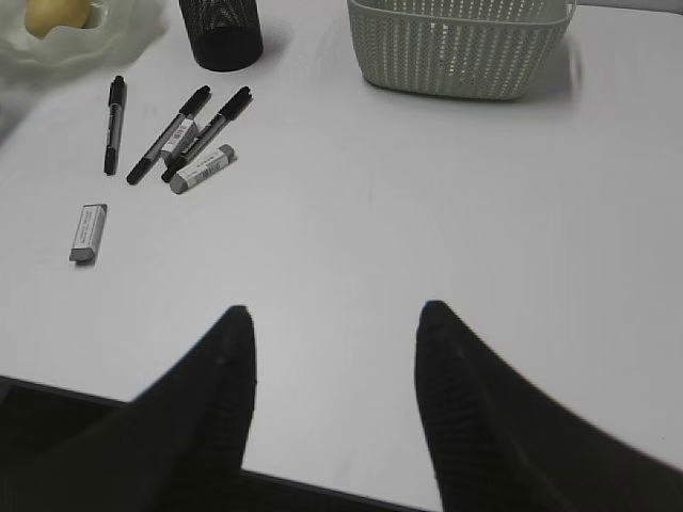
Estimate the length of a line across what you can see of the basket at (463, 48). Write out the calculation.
Actual span ≈ 17.3 cm
Opposite edges: (354, 49), (553, 49)
Span in pixels = 553 - 354 = 199 px
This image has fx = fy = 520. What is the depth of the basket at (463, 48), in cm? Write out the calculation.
Distance from the camera = focal length * actual span / span in pixels = 520 * 17.3 / 199 = 45.2 cm
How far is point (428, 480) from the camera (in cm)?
29.8
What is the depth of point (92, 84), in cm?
52.8
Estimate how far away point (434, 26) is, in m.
0.436
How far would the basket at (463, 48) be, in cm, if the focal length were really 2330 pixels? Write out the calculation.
Distance from the camera = focal length * actual span / span in pixels = 2330 * 17.3 / 199 = 202.6 cm
